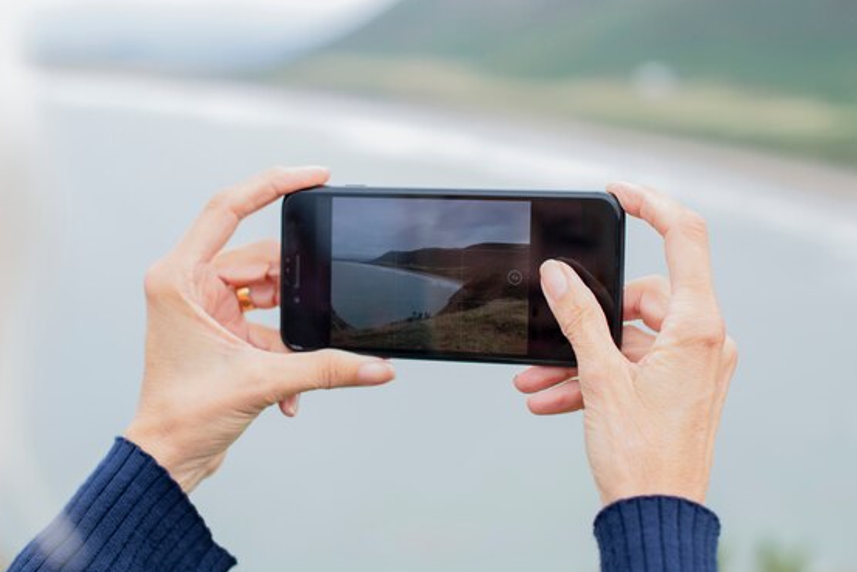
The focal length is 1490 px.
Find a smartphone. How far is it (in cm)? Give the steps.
Location: (442, 270)
Endpoints: (284, 276), (622, 264)
Size in the image = sqrt((622 - 284)^2 + (276 - 264)^2) = 338 px
Actual size ≈ 13.7 cm
Distance = focal length * actual size / size in the image = 1490 * 13.7 / 338 = 60.4 cm
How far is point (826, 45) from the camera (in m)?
0.72
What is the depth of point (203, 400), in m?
0.57
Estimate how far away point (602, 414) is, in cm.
51.1
